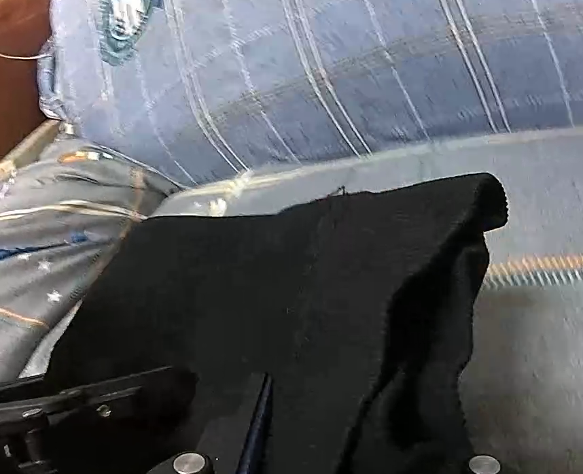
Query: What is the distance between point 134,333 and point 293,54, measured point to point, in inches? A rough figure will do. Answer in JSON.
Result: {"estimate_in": 14}
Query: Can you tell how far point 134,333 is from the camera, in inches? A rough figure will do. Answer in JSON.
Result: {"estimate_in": 7}
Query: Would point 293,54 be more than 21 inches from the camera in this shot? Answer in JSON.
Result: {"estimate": false}
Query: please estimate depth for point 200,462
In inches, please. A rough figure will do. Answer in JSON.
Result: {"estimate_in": 3}
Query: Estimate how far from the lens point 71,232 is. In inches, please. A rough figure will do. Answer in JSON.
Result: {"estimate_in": 19}
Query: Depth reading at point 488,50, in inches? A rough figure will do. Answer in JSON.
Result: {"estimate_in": 14}
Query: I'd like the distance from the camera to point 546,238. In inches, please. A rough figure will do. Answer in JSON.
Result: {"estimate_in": 8}
